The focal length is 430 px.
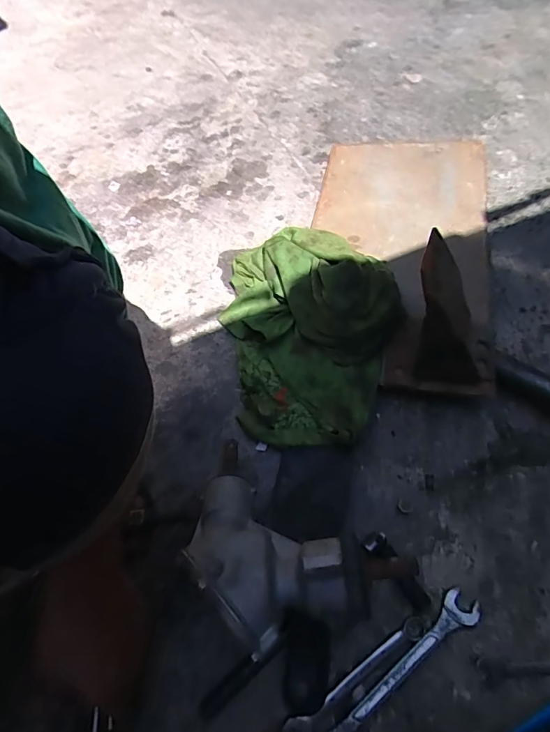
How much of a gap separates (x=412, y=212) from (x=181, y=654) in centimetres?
66.7

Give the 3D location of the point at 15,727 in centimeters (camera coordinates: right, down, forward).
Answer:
(-23.6, 33.0, 39.2)

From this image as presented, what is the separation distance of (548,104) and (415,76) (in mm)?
294

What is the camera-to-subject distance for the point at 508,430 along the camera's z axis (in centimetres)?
53.6

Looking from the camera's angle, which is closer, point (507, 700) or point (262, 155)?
point (507, 700)

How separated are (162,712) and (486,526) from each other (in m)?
0.373

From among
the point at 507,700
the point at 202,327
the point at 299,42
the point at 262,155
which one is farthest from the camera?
the point at 299,42

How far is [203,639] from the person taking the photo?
42.4 cm

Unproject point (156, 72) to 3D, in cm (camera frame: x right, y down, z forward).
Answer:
(-26.7, -66.3, 97.0)

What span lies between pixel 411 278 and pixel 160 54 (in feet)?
2.838

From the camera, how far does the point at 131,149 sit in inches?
32.75

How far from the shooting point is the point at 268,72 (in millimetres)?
978

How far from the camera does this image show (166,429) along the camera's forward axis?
535mm

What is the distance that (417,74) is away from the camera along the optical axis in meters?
0.989

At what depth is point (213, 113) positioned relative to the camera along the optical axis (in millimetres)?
887

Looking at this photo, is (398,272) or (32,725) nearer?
(32,725)

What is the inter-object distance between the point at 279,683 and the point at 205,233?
2.012ft

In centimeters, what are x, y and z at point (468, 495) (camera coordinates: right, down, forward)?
(22.2, 14.9, 49.3)

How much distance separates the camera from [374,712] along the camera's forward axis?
0.392 meters

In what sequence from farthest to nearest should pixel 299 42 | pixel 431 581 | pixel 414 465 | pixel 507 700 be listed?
pixel 299 42 > pixel 414 465 > pixel 431 581 > pixel 507 700

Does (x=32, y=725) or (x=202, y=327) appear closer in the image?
(x=32, y=725)

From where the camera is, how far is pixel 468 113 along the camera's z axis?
907 millimetres

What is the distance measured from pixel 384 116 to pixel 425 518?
80.7cm
